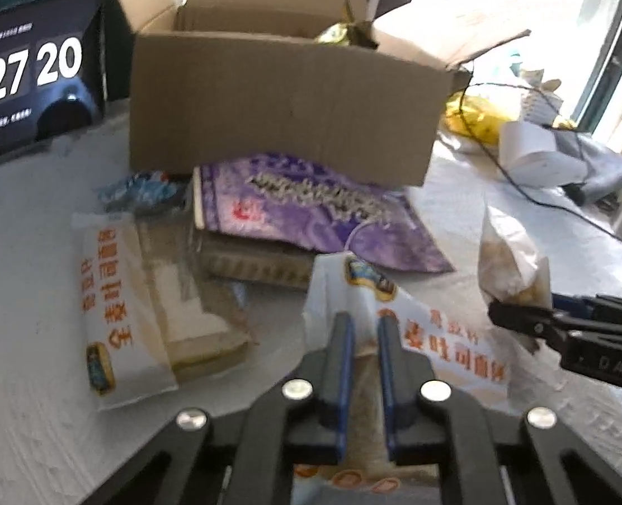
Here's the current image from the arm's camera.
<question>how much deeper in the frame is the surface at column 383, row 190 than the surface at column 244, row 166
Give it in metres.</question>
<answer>It's 0.080m deeper.</answer>
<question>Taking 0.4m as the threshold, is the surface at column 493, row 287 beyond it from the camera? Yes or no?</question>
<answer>no</answer>
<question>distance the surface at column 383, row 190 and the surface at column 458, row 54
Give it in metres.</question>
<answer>Straight line: 0.158m.</answer>
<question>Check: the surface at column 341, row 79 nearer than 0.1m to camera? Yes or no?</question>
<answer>no</answer>
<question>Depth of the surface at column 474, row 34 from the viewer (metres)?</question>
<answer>That's 0.278m.</answer>
